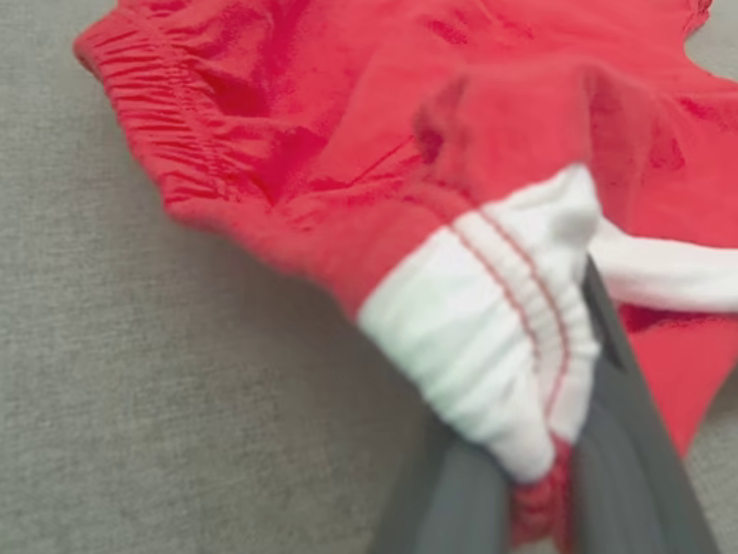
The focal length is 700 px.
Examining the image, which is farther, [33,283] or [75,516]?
[33,283]

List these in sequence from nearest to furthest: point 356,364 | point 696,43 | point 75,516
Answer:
point 75,516 → point 356,364 → point 696,43

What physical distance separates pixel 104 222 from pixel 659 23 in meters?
0.266

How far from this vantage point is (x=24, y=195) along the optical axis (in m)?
0.205

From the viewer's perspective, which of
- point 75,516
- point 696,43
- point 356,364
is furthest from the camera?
point 696,43

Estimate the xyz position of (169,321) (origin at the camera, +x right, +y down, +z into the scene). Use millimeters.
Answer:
(-45, 10, 183)

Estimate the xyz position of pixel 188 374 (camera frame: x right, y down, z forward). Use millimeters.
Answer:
(-39, 22, 175)

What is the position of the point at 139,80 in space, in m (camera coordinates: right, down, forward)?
(-0.055, -0.049, 0.189)

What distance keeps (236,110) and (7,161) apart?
6.1cm

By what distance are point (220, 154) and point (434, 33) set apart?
0.339ft

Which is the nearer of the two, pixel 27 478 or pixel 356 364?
pixel 27 478

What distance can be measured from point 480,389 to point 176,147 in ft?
0.415

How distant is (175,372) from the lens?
175 millimetres

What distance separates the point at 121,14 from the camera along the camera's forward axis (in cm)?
20.1

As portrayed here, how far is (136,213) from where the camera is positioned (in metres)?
0.203

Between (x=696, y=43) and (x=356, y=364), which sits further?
(x=696, y=43)

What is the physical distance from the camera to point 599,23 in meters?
0.294

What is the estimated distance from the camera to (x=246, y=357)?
17.8 cm

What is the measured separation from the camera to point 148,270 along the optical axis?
7.56 inches

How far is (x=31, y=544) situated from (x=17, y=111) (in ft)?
0.426

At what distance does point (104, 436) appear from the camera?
16.4cm

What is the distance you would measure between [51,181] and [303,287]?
7.4cm

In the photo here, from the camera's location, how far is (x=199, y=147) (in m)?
0.180
